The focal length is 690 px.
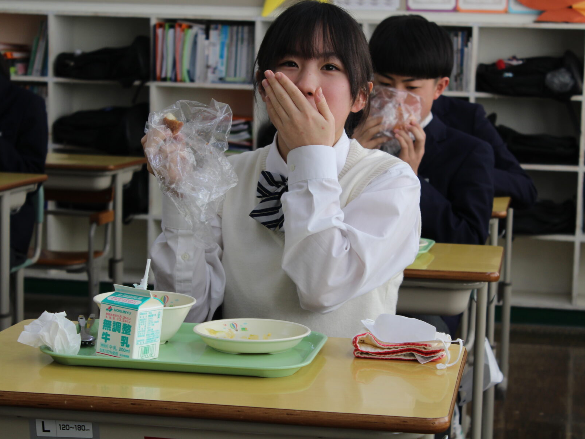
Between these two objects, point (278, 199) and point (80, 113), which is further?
point (80, 113)

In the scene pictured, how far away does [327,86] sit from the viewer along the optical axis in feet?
4.14

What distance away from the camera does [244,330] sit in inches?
42.3

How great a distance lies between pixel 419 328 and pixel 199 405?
1.21 ft

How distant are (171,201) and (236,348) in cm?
37

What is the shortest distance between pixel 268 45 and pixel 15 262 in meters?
1.94

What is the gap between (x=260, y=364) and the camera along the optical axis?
95 centimetres

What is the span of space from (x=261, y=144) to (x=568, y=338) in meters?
2.47

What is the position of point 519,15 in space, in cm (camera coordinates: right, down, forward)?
(131, -118, 399)

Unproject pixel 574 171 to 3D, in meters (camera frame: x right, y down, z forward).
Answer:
(1.64, -0.28, 4.01)

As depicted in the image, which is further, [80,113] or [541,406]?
[80,113]

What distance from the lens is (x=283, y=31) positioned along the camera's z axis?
1.28m

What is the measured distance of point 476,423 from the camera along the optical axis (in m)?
1.83

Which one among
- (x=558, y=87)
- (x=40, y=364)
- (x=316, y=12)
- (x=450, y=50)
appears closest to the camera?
(x=40, y=364)

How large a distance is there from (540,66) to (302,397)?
11.4 feet

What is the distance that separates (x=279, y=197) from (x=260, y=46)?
30 cm

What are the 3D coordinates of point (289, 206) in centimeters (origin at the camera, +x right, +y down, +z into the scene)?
(-1, -2, 116)

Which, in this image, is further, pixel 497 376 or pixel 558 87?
pixel 558 87

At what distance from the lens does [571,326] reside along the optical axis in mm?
4055

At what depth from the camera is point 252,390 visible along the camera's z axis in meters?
0.88

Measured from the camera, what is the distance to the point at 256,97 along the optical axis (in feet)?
4.90

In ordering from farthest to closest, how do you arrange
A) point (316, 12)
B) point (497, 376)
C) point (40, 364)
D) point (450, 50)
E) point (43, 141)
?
point (43, 141) → point (450, 50) → point (497, 376) → point (316, 12) → point (40, 364)

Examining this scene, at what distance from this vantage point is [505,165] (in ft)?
9.76
